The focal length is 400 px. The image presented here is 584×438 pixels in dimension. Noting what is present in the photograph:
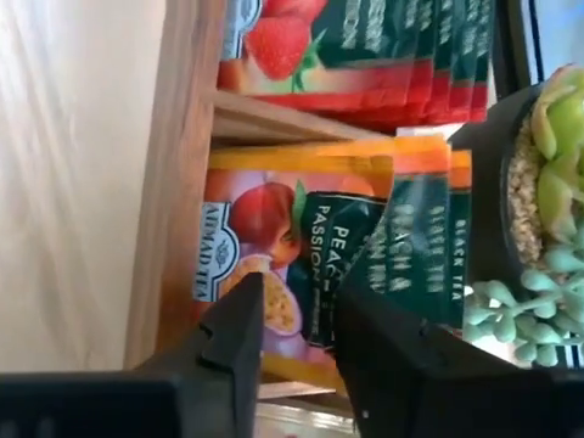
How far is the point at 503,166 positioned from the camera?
15.1 centimetres

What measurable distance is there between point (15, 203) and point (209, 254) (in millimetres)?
65

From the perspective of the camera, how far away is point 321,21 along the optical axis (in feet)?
0.376

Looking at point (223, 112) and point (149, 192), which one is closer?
point (223, 112)

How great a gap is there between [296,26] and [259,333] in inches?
3.46

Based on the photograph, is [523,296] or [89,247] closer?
[89,247]

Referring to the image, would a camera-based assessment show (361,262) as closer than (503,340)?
Yes

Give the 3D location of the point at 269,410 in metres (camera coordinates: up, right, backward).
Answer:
(-0.056, -0.007, -0.115)

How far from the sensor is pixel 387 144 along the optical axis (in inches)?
4.55

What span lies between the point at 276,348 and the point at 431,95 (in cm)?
8.4

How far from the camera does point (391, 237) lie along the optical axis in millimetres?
112

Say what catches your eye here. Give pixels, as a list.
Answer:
- orange peach-and-passion-fruit tea sachet (264, 270)

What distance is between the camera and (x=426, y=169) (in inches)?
4.45

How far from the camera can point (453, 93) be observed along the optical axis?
0.384 feet

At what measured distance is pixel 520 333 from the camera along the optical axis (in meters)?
0.161

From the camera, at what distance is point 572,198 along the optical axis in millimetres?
142

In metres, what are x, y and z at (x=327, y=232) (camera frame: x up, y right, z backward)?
(-0.004, 0.010, -0.112)

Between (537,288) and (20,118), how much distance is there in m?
0.183
